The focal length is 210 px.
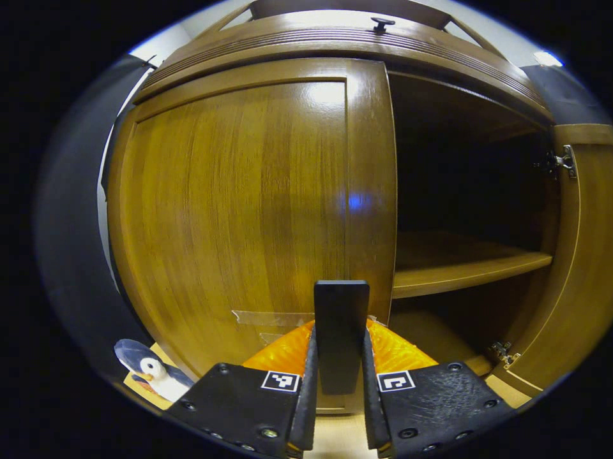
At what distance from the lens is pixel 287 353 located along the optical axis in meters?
0.090

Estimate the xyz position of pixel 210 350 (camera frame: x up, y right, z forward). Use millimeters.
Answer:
(-161, -126, 186)

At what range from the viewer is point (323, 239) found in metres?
0.145

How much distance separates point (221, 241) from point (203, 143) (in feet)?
0.291

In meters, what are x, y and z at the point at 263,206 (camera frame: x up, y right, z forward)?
(0.019, -0.031, 0.143)

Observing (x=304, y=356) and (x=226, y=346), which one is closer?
(x=304, y=356)

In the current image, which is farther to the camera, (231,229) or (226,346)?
(226,346)

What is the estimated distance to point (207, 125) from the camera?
0.129 m

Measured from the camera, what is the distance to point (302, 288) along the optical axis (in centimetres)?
15.5

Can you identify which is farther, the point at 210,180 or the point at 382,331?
the point at 210,180

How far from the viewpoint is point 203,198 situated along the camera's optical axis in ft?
0.474

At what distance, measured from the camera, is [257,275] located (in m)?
0.156

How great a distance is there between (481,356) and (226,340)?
0.440 metres

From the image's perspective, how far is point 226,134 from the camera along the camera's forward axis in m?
0.131

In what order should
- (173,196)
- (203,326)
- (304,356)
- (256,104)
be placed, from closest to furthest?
1. (304,356)
2. (256,104)
3. (173,196)
4. (203,326)

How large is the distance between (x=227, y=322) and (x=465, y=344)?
43.7 centimetres

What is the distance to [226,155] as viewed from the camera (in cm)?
13.5

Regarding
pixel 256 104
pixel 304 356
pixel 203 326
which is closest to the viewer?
pixel 304 356

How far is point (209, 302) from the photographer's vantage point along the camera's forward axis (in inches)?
6.57

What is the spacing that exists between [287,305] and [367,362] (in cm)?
9.6

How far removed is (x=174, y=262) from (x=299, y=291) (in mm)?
121

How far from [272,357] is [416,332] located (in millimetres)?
414

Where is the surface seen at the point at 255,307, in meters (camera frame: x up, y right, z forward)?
(-0.076, -0.047, 0.164)
